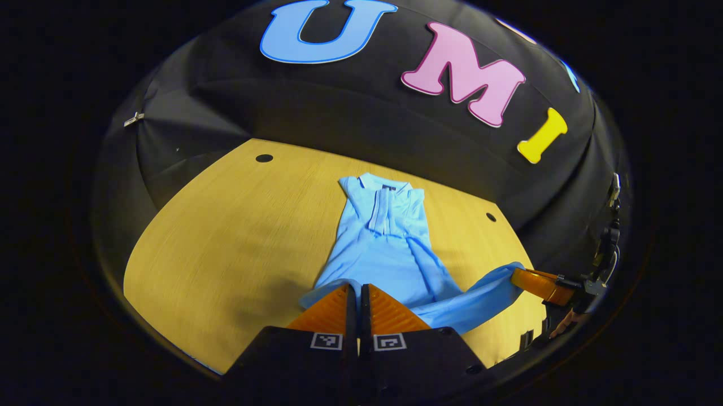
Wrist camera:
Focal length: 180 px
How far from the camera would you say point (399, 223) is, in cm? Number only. 38.5
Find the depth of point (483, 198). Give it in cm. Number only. 67.0
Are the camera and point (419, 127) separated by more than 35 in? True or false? false
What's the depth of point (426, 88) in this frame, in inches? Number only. 13.7
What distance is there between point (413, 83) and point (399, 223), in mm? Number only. 393
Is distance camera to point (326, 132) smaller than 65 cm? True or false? true
